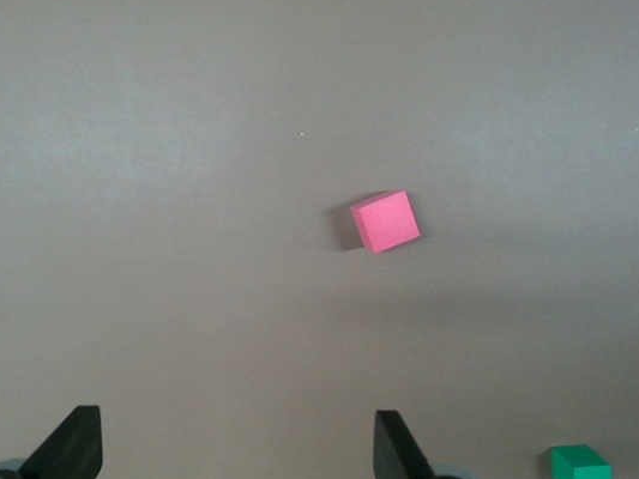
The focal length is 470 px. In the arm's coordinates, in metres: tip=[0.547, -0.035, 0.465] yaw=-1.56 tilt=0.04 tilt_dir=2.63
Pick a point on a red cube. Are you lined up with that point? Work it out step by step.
Red cube: at (386, 220)
Where the gripper would land: (266, 264)
Offset right in the image ≈ 0.147 m
Offset up in the image ≈ 0.058 m
Image right, in the arm's axes = (cos(yaw), sin(yaw)) = (cos(-1.56), sin(-1.56)) = (0.011, -1.000)
Image up, in the arm's axes = (-sin(yaw), cos(yaw)) = (1.000, 0.011)
Move = offset right · image right + offset up · image up = 0.147 · (0.011, -1.000) + 0.058 · (1.000, 0.011) = (0.060, -0.146) m
Target = tip + move = (0.547, -0.035) + (0.060, -0.146) = (0.607, -0.181) m
Distance to move = √(0.060² + (-0.146)²) = 0.158 m
Lined up (within 0.02 m)? 0.158 ≥ 0.02, so no
